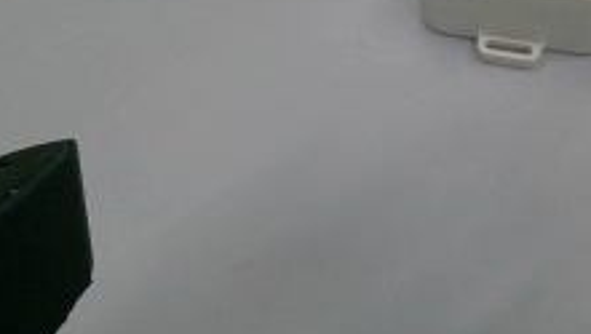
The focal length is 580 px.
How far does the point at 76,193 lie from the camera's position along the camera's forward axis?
0.290 feet

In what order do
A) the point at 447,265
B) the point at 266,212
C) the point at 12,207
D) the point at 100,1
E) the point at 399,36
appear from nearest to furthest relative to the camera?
the point at 12,207 < the point at 447,265 < the point at 266,212 < the point at 399,36 < the point at 100,1

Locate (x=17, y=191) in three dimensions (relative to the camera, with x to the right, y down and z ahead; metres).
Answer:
(-0.036, 0.003, 0.077)

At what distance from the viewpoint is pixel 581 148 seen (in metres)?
0.181

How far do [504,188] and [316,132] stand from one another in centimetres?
6.6

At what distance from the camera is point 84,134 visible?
0.739 feet

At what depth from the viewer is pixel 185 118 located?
0.219 metres

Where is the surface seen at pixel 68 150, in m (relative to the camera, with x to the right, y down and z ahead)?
(-0.033, -0.002, 0.087)

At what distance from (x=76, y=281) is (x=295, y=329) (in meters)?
0.095

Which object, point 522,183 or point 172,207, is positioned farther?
point 172,207

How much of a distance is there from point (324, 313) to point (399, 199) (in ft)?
0.142

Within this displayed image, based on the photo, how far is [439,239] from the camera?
0.176 meters

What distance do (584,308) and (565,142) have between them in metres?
0.054

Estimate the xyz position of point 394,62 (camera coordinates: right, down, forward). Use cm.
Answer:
(3.7, -3.9, 21.3)

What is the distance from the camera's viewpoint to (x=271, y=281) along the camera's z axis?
0.594 ft

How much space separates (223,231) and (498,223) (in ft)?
0.288

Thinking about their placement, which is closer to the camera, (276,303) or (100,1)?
(276,303)

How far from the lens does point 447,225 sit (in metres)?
0.178

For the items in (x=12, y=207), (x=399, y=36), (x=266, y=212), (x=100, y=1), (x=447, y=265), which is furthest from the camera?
(x=100, y=1)

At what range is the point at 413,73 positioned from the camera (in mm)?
208

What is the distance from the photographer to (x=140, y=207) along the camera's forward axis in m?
0.204

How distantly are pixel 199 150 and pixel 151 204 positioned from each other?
2.5 centimetres
